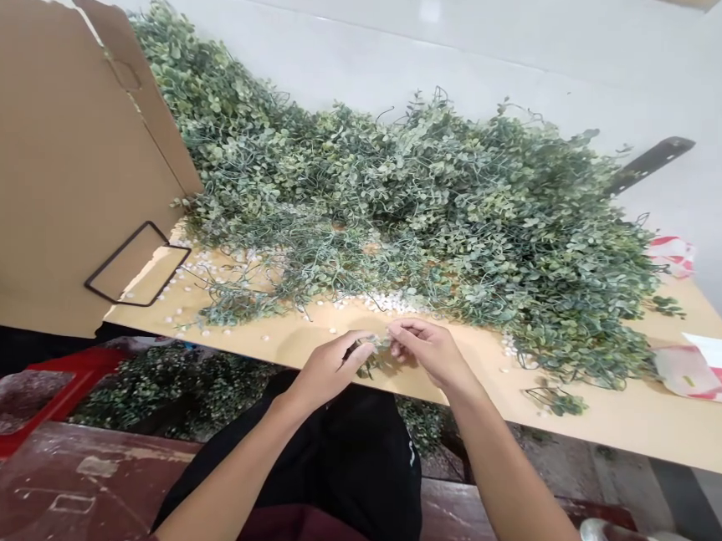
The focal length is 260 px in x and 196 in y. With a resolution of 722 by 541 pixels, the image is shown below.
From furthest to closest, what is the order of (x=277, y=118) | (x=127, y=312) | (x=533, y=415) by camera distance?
1. (x=277, y=118)
2. (x=533, y=415)
3. (x=127, y=312)

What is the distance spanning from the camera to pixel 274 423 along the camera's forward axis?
30.8 centimetres

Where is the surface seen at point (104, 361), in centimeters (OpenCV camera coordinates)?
(-93.7, 43.8, 91.9)

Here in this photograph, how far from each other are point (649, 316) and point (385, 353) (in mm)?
636

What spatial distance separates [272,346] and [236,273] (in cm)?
17.5

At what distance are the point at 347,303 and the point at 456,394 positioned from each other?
0.720 ft

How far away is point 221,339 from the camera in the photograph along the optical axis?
0.38 metres

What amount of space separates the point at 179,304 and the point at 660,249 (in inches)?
41.48

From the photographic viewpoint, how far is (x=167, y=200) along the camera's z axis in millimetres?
414

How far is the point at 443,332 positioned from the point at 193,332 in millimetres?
359

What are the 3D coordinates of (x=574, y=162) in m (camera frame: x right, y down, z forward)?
(0.376, -0.255, 0.487)

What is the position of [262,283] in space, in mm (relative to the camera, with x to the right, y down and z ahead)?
(-169, 28, 441)

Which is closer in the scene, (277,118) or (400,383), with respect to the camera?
(400,383)

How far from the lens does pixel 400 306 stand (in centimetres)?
47.6

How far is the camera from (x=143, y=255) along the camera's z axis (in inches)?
16.13

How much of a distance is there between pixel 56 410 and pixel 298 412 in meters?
0.97

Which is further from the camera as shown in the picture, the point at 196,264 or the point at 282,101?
the point at 282,101

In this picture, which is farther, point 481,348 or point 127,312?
point 481,348

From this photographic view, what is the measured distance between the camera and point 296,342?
0.40 meters

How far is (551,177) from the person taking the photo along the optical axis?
49.2cm

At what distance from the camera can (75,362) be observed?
906mm

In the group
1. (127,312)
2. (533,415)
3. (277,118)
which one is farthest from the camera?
(277,118)

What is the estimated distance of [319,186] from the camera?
0.53 meters
